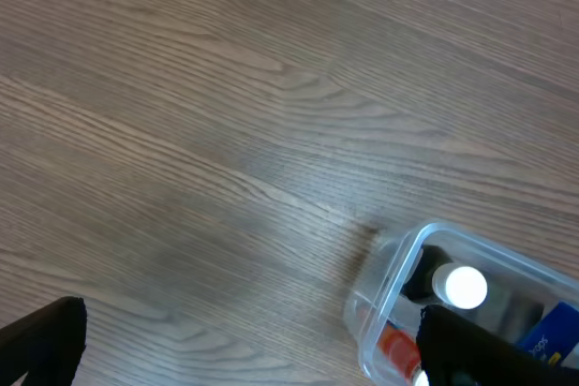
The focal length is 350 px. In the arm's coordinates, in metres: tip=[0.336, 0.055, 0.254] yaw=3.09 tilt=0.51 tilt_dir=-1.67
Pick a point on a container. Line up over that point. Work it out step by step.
Container: at (493, 262)
Where the gripper would land: (242, 239)
Error right in the image ≈ 0.261 m
Error up in the image ≈ -0.022 m
Image right, in the arm's axes = (cos(yaw), sin(yaw)) = (cos(3.09), sin(3.09)) = (-0.999, 0.052)
Image up, in the arm's axes = (-sin(yaw), cos(yaw)) = (-0.052, -0.999)
Move = error right × image right + error up × image up = 0.261 × (-0.999, 0.052) + (-0.022) × (-0.052, -0.999) = (-0.260, 0.036) m
New position = tip + move = (0.336, 0.055) + (-0.260, 0.036) = (0.076, 0.091) m
Length of the move = √((-0.260)² + 0.036²) = 0.262 m
Lined up before moving (within 0.02 m)? 0.262 ≥ 0.02, so no
